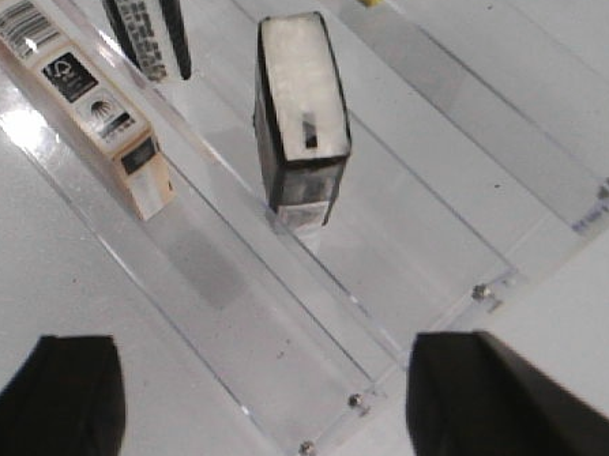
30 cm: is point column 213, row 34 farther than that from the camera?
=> Yes.
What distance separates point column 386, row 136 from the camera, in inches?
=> 14.9 in.
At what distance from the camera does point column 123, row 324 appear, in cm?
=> 33.7 cm.
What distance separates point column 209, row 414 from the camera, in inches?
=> 12.9 in.
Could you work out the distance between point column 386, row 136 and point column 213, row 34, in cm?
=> 11.8 cm.
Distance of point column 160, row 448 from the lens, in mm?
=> 321 mm.
